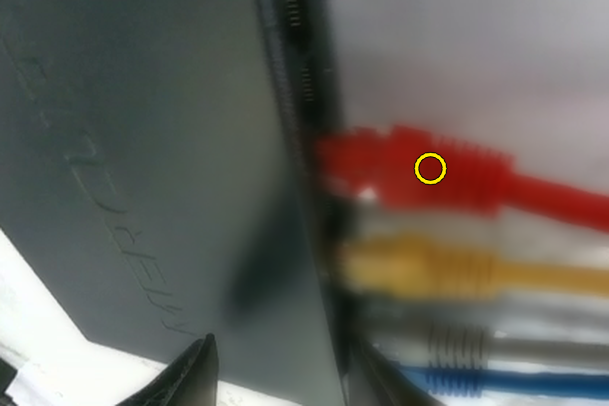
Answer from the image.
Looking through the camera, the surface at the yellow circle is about 10.1 cm away.
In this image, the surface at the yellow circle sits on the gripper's right.
